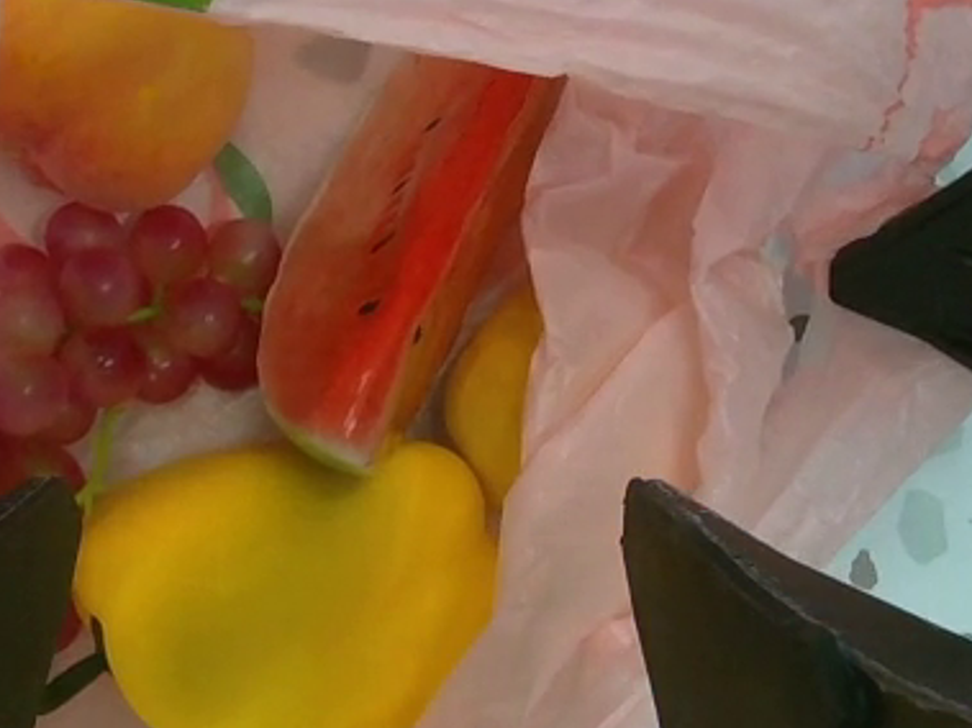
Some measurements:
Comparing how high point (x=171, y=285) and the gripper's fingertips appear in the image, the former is higher.
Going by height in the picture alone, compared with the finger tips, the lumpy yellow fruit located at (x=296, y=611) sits lower.
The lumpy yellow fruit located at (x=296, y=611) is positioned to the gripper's left.
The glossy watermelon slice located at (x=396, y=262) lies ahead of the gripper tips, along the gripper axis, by 53 mm.
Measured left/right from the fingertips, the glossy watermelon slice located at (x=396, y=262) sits 8 mm to the right.
